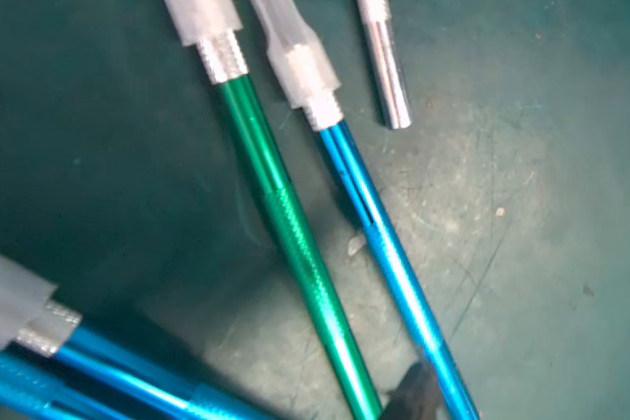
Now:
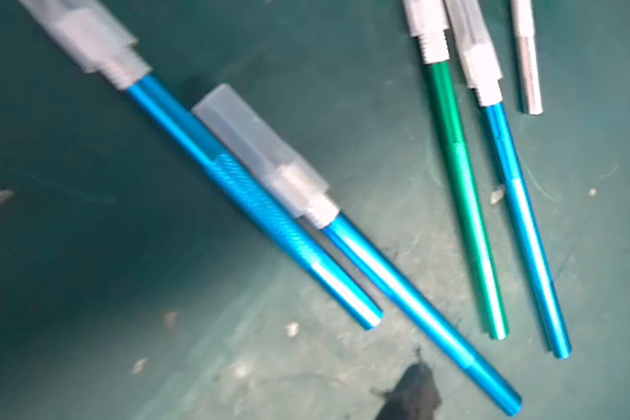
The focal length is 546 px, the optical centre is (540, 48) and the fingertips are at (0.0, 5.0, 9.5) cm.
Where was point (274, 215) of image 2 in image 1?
out of view
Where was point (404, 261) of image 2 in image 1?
[216, 360]
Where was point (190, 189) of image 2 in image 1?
out of view
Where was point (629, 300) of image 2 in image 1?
[562, 336]
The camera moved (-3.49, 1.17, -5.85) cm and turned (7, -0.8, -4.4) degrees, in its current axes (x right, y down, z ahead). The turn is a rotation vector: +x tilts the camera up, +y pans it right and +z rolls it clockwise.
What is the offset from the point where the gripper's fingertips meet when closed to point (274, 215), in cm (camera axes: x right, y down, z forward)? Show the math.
In image 1: out of view, so can't triangulate
Depth by eye ≈ 15.4 cm
Right of the camera ≈ -7.5 cm
Down from the camera ≈ 4.4 cm
From the fingertips = (right, down, depth) - fingertips = (-7.5, 4.4, 15.4) - (0.0, 5.0, 9.5) = (-7.5, -0.6, 5.9) cm
Would the fingertips close on that exact spot? no
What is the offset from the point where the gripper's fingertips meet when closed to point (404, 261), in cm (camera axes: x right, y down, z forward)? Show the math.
In image 1: (216, 360)
Lens distortion: small
With the camera's turn undone = (216, 360) rotated by (-7, 0.8, 4.4) degrees = (174, 424)
Shift in x = 174 - 404 = -230 px
Pixels from centre = 174 - 540 = -366 px
Depth = (focal length · move right - pixels from centre · move ahead) / shift = (546 · (-3.49) - (-366) · (-5.85)) / (-230) = (-1905.54 - 2141.1) / (-230) = -4046.64 / (-230) = 17.6 cm
Right of the camera ≈ -4.4 cm
Down from the camera ≈ 6.4 cm
From the fingertips = (right, down, depth) - fingertips = (-4.4, 6.4, 17.6) - (0.0, 5.0, 9.5) = (-4.4, 1.4, 8.1) cm
Would the fingertips close on that exact spot? no
